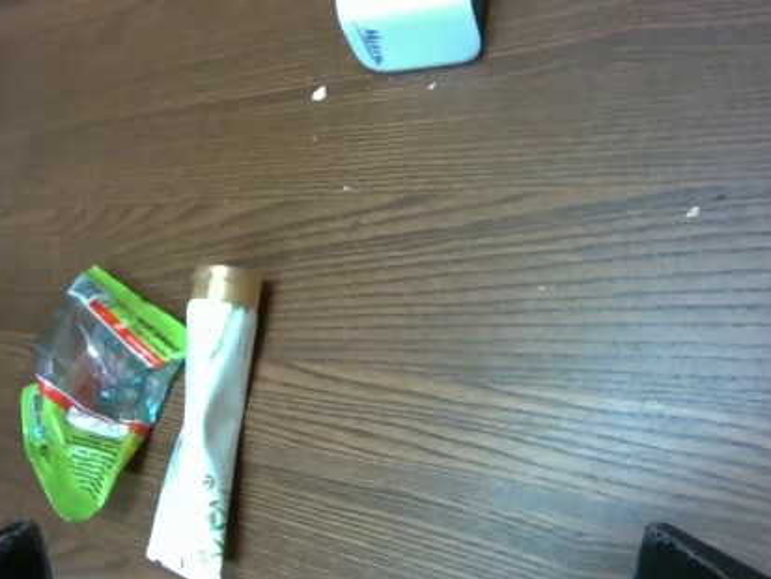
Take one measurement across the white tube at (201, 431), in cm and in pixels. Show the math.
Actual size ≈ 20.9 cm
Opposite edges: (182, 575), (225, 266)
Size in the image = sqrt((225 - 182)^2 + (575 - 266)^2) = 312 px
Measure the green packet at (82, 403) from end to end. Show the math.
Actual size ≈ 15.4 cm
Opposite edges: (37, 477), (145, 302)
Size in the image = sqrt((145 - 37)^2 + (477 - 302)^2) = 206 px
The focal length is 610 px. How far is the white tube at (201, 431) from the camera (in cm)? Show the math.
Depth = focal length * actual size / size in the image = 610 * 20.9 / 312 = 40.9 cm
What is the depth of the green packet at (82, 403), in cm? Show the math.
Depth = focal length * actual size / size in the image = 610 * 15.4 / 206 = 45.6 cm
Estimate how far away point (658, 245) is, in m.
0.33
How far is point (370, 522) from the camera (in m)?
0.37
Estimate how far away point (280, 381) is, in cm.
42.4
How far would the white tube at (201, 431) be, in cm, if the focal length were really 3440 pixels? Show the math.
Depth = focal length * actual size / size in the image = 3440 * 20.9 / 312 = 230.4 cm
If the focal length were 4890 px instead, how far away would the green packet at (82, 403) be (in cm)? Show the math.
Depth = focal length * actual size / size in the image = 4890 * 15.4 / 206 = 365.6 cm
